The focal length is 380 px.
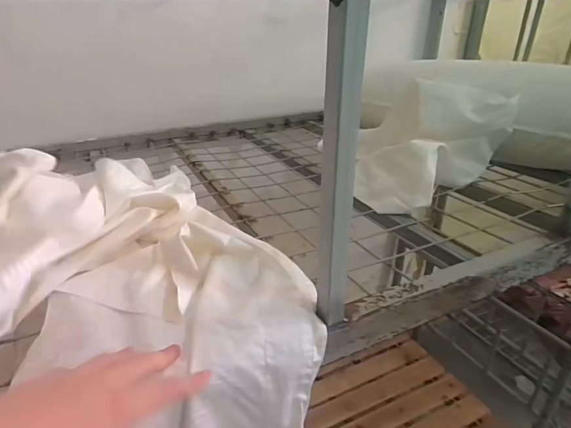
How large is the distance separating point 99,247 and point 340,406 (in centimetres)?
126.0

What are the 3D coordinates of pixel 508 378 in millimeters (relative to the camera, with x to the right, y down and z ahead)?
(1115, 825, 1952)

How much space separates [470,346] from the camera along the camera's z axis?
1630 millimetres

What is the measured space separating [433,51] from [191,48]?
853mm

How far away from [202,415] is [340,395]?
1.293 meters

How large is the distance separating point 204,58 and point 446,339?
154.4cm

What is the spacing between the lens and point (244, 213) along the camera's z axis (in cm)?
64.1

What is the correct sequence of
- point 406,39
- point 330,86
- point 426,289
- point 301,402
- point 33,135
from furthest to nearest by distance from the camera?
point 33,135, point 406,39, point 426,289, point 301,402, point 330,86

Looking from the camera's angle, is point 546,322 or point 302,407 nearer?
point 302,407

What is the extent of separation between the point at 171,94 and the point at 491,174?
117.4 centimetres

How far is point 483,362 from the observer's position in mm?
1609

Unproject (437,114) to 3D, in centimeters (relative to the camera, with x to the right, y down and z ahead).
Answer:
(28.5, -18.7, 72.3)

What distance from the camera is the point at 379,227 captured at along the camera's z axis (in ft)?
2.053

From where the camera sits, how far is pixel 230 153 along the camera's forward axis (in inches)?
37.69

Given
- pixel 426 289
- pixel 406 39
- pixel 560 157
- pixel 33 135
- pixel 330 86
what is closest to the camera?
pixel 330 86

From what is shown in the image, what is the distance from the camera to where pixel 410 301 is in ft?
1.368

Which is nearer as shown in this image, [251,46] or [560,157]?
[560,157]

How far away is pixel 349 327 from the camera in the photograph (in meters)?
0.387

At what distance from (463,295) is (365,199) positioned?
0.831ft

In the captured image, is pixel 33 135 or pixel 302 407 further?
pixel 33 135

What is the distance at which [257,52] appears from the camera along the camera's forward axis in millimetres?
1359

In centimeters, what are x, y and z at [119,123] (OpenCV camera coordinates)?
(-67.6, -37.0, 149.1)

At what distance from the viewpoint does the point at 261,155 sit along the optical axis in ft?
3.101
